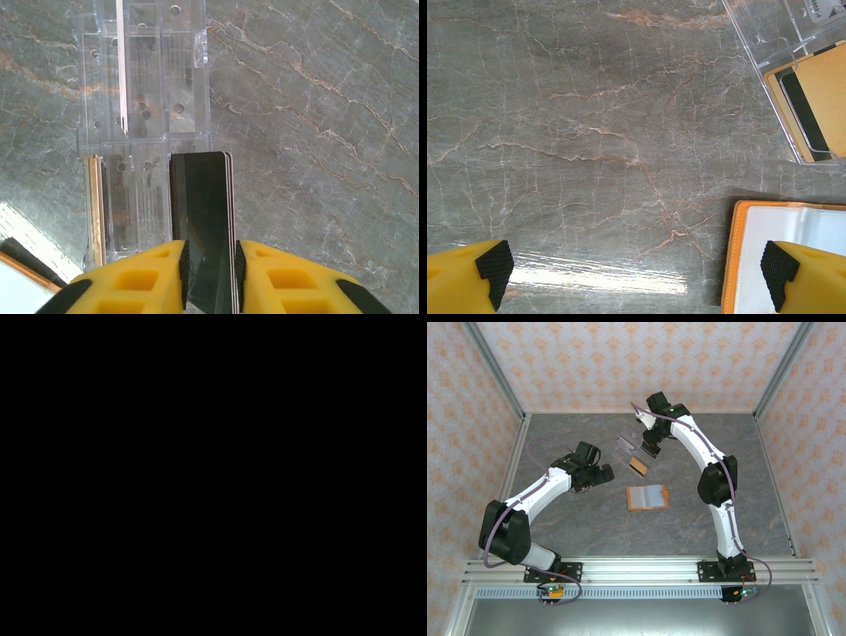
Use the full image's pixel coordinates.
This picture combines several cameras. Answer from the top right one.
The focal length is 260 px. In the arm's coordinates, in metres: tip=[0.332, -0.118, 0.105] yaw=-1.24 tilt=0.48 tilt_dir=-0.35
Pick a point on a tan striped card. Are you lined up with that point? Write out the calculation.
Tan striped card: at (817, 98)
Where the gripper would land: (596, 196)
Gap right in the image: about 0.162 m
Gap up in the image: about 0.068 m
Image right, in the arm's axes = (cos(yaw), sin(yaw)) = (cos(-1.24), sin(-1.24)) = (0.325, -0.946)
Image up, in the arm's axes = (-sin(yaw), cos(yaw)) = (0.946, 0.325)
Move = gap right * image right + gap up * image up = 0.162 * (0.325, -0.946) + 0.068 * (0.946, 0.325) = (0.117, -0.131) m
Target = tip + move = (0.332, -0.118) + (0.117, -0.131) = (0.449, -0.249) m
Length of the move = sqrt(0.117^2 + (-0.131)^2) = 0.176 m
Lined up (within 0.02 m)? 0.176 >= 0.02, so no
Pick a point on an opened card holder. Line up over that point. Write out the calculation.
Opened card holder: at (735, 261)
Where the gripper would land: (596, 196)
Gap right in the image: about 0.107 m
Gap up in the image: about -0.060 m
Image right, in the arm's axes = (cos(yaw), sin(yaw)) = (cos(-1.24), sin(-1.24)) = (0.325, -0.946)
Image up, in the arm's axes = (-sin(yaw), cos(yaw)) = (0.946, 0.325)
Move = gap right * image right + gap up * image up = 0.107 * (0.325, -0.946) + (-0.060) * (0.946, 0.325) = (-0.022, -0.121) m
Target = tip + move = (0.332, -0.118) + (-0.022, -0.121) = (0.310, -0.239) m
Length of the move = sqrt((-0.022)^2 + (-0.121)^2) = 0.123 m
Already lined up (within 0.02 m)? 0.123 >= 0.02, so no
